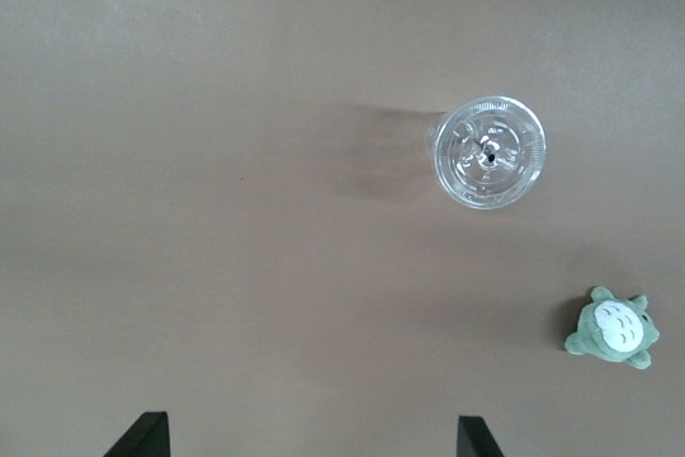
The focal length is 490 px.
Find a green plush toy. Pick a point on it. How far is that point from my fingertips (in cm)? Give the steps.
Where the fingertips would meet: pixel (318, 427), depth ≈ 16.4 cm
Green plush toy: pixel (617, 331), depth ≈ 57.6 cm
Forward = object depth - fingertip depth = 57.6 - 16.4 = 41.2 cm
Right of the fingertips ≈ 32.6 cm
Down from the fingertips ≈ 3.9 cm
Distance = √(forward² + right² + down²) = √(41.2² + 32.6² + 3.9²) = 52.7 cm
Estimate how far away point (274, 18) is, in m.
0.517
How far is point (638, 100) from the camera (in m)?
0.562
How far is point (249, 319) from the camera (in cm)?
61.9
